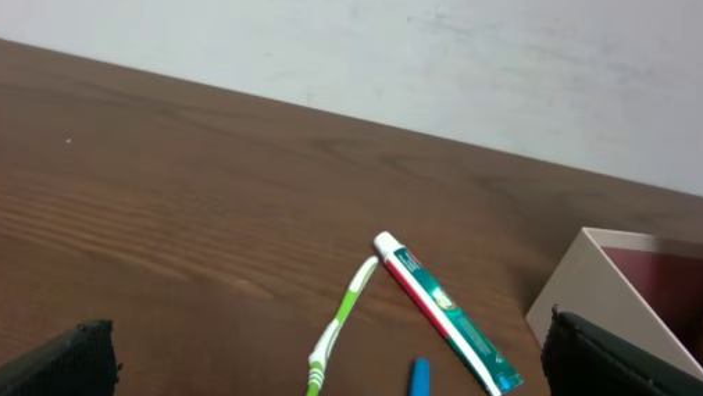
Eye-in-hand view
If I'm looking through this camera, how far away is the spot at pixel (75, 292)?
[A] 28.4 cm
[B] 14.6 cm
[C] 7.5 cm
A
If I'm looking through this camera, how far away is the spot at pixel (203, 249)?
[A] 34.5 cm
[B] 106.6 cm
[C] 60.6 cm
[D] 187.3 cm
A
If I'm looking through this camera, how far away is the spot at pixel (229, 14)?
[A] 55.7 cm
[B] 33.0 cm
A
If I'm looking through this camera, how far away is the spot at pixel (302, 82)?
[A] 130.9 cm
[B] 12.6 cm
[C] 27.5 cm
[D] 60.0 cm
D
If I'm looking through this camera, how far away is the spot at pixel (135, 120)?
[A] 22.7 cm
[B] 102.4 cm
[C] 48.2 cm
[D] 10.7 cm
C
If I'm looking through this camera, how far away is the spot at pixel (545, 25)?
[A] 102.9 cm
[B] 54.6 cm
B
Depth to the spot at pixel (271, 67), please.
[A] 59.1 cm
[B] 165.6 cm
[C] 98.9 cm
[D] 277.3 cm
A
